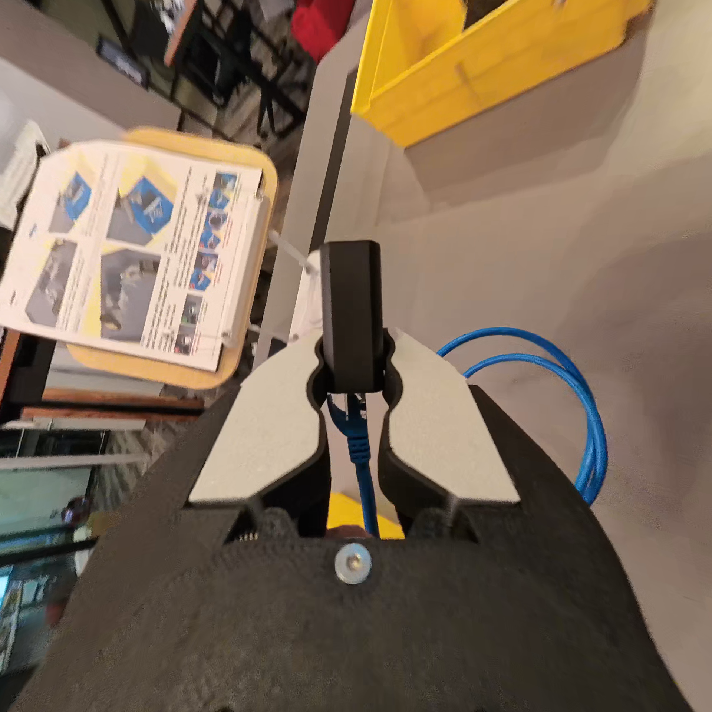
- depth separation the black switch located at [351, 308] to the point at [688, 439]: 11.3 centimetres.
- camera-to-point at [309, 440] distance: 7.5 centimetres.
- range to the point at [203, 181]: 41.6 centimetres.
